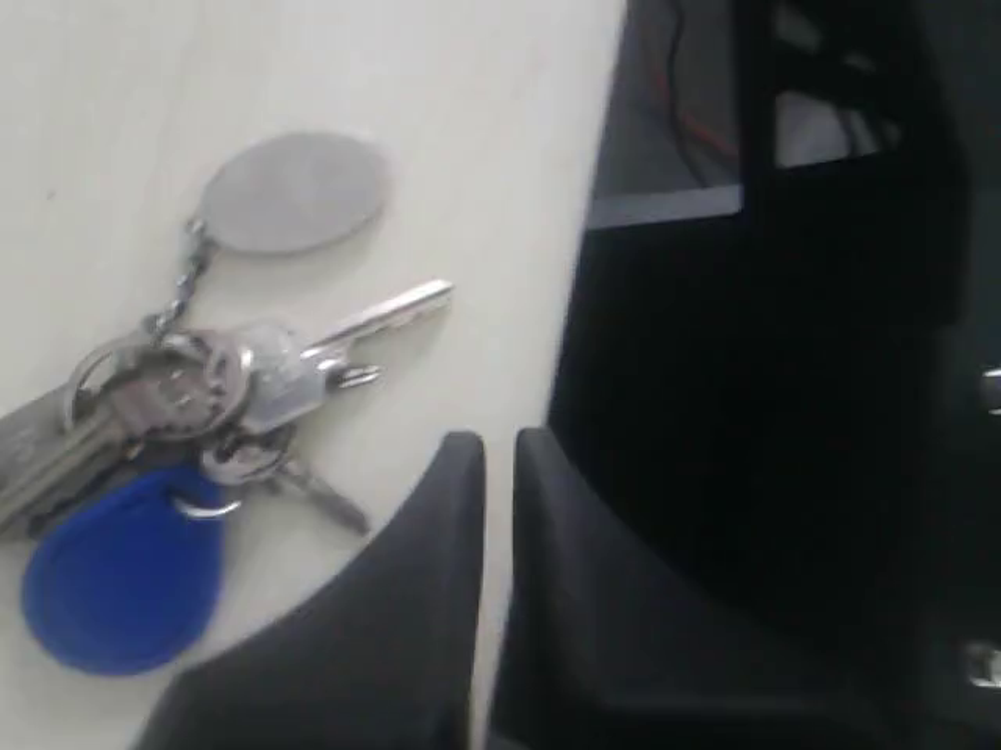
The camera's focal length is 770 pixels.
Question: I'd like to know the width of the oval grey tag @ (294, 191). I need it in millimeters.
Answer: 25 millimeters.

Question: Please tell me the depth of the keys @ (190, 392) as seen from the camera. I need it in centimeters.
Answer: 14.2 centimeters.

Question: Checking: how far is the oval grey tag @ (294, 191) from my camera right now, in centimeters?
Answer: 15.5 centimeters.

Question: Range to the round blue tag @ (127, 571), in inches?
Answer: 5.4 inches.

